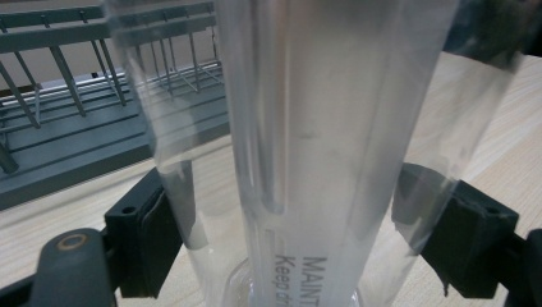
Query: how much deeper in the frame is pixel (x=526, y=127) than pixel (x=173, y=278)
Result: 120 mm.
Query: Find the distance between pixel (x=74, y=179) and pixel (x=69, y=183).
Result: 4 mm.
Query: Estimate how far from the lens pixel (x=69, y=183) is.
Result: 201 mm.
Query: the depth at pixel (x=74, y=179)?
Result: 202 mm.
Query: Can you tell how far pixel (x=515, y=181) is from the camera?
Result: 203 mm.
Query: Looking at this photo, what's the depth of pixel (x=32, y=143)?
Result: 205 mm.
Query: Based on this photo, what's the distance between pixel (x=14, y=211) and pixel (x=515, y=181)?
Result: 353 mm.
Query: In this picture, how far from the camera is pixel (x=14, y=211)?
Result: 184 mm.
